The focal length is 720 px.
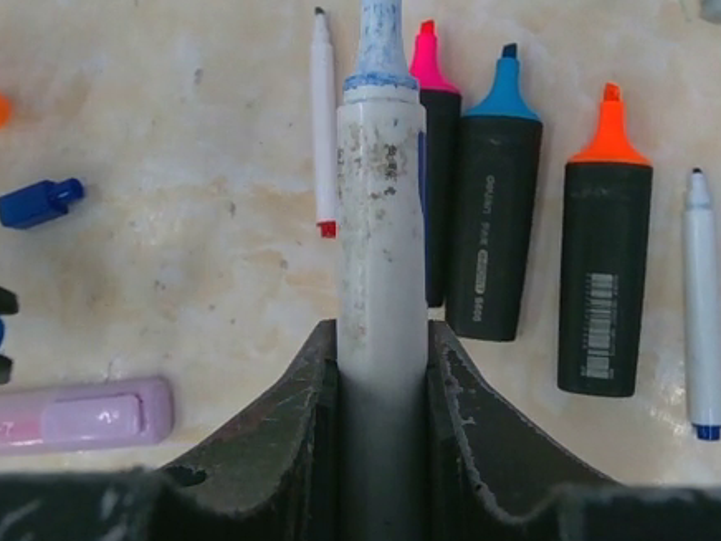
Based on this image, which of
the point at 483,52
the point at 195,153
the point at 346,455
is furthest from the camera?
the point at 195,153

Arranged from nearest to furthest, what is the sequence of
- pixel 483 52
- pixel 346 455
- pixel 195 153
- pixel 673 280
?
pixel 346 455, pixel 673 280, pixel 483 52, pixel 195 153

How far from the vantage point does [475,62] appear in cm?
25.0

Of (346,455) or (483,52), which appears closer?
(346,455)

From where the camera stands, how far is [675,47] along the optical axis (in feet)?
0.756

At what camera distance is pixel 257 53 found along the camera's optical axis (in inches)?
10.85

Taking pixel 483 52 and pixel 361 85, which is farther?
pixel 483 52

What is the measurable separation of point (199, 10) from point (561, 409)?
204 millimetres

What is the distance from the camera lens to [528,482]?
70 mm

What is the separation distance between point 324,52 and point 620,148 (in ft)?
0.364

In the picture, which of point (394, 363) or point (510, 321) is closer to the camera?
point (394, 363)

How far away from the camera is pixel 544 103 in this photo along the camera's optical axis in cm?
24.2

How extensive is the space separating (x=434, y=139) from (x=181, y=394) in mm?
133

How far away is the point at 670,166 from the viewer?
229 millimetres

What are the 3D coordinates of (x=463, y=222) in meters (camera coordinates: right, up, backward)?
(0.034, 0.016, -0.235)

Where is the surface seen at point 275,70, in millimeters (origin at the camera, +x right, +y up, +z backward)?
(-32, 77, -273)

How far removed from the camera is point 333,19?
267mm

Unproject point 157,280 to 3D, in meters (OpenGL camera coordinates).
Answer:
(-0.077, -0.004, -0.281)

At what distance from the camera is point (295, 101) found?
0.883ft

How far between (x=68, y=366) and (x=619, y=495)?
0.939 ft

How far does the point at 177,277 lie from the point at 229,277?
0.84 inches

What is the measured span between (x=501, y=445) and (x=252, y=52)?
0.745ft

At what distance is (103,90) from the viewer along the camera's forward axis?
0.294m
